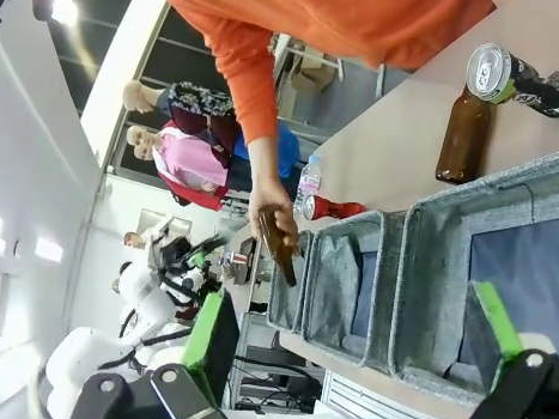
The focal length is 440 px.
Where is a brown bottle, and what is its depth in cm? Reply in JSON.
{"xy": [465, 143], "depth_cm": 55.7}
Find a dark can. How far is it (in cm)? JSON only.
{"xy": [499, 78], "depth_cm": 38.6}
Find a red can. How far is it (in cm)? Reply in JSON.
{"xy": [316, 208], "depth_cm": 85.8}
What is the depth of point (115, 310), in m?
5.131
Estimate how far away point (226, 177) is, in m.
2.807
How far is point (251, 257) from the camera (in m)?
2.430
